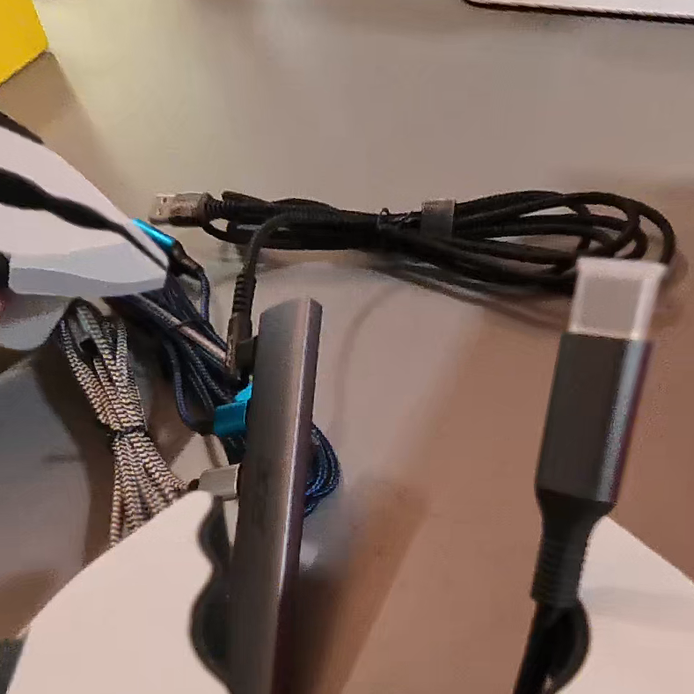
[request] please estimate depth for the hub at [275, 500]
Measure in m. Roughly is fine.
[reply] 0.19 m
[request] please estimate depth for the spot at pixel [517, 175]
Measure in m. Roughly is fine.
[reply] 0.35 m
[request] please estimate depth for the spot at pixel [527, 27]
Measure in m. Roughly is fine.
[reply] 0.46 m
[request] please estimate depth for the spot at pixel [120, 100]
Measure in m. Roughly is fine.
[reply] 0.50 m
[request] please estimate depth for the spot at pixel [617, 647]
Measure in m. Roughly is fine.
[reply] 0.08 m
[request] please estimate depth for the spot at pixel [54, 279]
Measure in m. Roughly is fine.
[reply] 0.26 m
